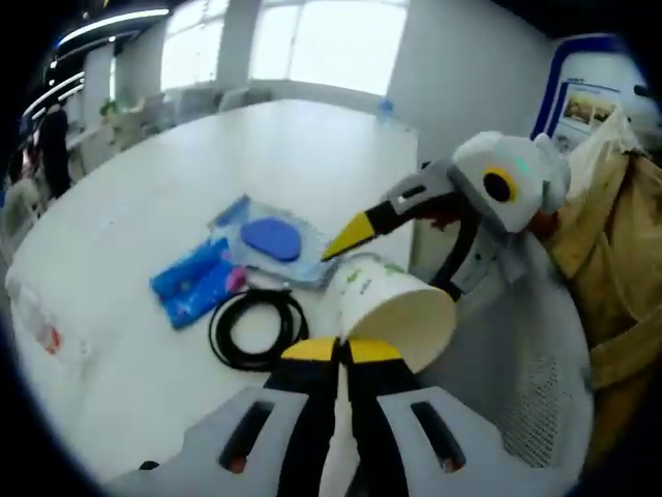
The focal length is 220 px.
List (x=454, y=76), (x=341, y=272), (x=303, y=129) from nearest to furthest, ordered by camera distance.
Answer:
(x=341, y=272) < (x=303, y=129) < (x=454, y=76)

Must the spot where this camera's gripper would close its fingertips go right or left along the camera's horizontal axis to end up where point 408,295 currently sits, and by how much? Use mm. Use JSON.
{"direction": "right", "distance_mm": 36}

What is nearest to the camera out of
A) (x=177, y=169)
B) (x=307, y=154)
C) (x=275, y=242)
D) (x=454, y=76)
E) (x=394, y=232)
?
(x=275, y=242)

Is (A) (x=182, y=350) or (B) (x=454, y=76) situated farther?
(B) (x=454, y=76)

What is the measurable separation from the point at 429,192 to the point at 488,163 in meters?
0.06

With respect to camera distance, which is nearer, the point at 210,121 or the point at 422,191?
the point at 422,191

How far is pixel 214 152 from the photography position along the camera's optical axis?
0.57 m

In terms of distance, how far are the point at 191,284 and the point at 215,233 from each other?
0.10m

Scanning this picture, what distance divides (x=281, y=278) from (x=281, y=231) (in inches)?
3.39

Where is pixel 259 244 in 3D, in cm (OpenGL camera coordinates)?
(-12.2, -0.3, -31.6)

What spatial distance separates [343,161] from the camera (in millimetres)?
650

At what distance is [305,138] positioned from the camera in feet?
2.54

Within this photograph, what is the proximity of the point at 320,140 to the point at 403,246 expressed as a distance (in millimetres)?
597

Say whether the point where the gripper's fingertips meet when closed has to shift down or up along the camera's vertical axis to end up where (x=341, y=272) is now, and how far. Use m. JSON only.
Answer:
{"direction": "up", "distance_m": 0.028}

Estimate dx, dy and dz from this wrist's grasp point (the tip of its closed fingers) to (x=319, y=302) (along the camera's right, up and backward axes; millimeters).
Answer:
(-25, -27, -154)

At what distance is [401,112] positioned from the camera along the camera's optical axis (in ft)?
6.18

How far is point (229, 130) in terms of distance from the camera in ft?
2.47

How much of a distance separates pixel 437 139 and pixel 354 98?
0.96 metres

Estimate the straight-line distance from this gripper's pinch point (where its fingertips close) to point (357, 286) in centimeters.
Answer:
2.9

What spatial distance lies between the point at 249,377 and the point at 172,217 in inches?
13.06

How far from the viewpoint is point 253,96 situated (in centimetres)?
193.7

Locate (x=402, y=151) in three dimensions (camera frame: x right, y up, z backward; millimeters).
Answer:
(281, 408, -896)

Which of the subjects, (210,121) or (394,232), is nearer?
(394,232)

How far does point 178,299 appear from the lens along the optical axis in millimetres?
214

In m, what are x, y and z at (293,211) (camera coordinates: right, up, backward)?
(-0.089, 0.060, -0.412)

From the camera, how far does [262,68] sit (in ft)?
6.36

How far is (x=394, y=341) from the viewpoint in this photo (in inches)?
4.43
